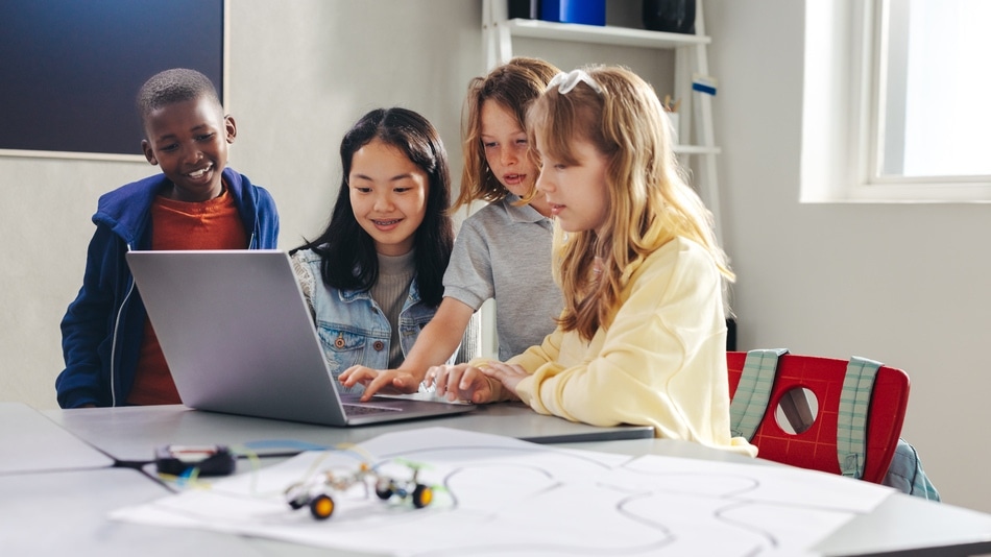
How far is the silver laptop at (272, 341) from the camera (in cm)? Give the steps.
Edges: (126, 254), (469, 408)
Actual size ~ 43.0 cm
Size in pixels = sqrt((469 - 126)**2 + (408 - 254)**2) = 376 px
Focal length ~ 1060 px
Depth = focal length * actual size / size in pixels = 1060 * 43.0 / 376 = 121.2 cm
